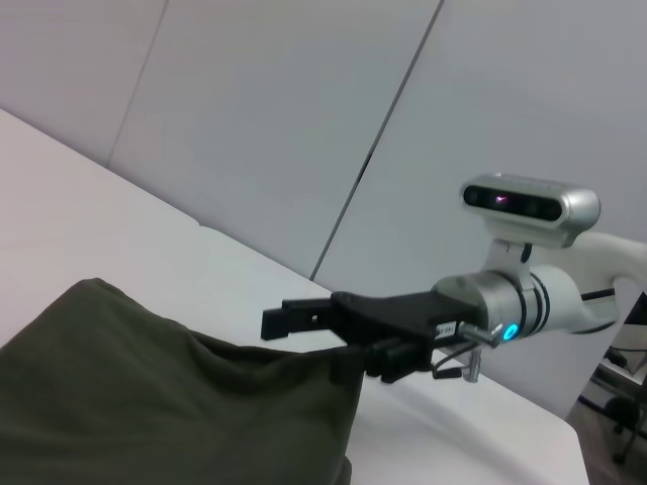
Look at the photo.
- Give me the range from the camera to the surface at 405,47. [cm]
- I'd estimate 81.4 centimetres.
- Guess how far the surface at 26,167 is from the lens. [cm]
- It's roughly 79.7 centimetres from the lens.
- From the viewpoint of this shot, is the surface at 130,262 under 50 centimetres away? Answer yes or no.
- no
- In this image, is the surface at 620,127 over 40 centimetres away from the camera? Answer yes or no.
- yes
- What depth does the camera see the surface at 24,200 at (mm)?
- I'd estimate 691 millimetres.
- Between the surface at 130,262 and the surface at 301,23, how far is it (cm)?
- Just about 41.4 centimetres.
